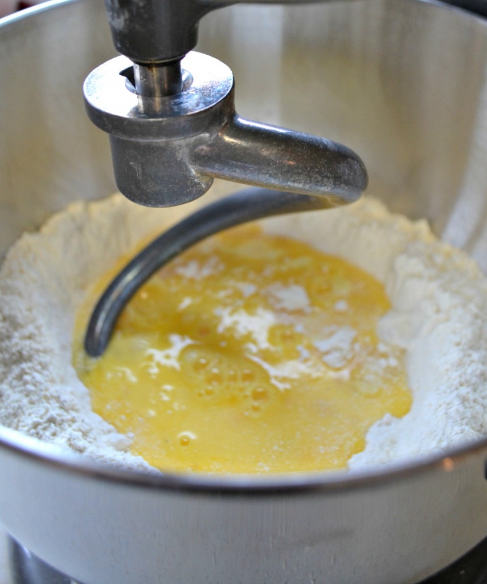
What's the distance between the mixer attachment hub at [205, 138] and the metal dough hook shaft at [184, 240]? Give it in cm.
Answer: 9.3 centimetres.
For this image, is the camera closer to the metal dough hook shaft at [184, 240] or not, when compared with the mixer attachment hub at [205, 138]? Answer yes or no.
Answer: No.
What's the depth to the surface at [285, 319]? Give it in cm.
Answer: 40.5 centimetres.
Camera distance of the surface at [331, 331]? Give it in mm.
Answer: 400 millimetres.
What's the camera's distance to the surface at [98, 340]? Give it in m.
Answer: 0.388 metres.
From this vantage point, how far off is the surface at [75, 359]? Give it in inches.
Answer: 15.2 inches.
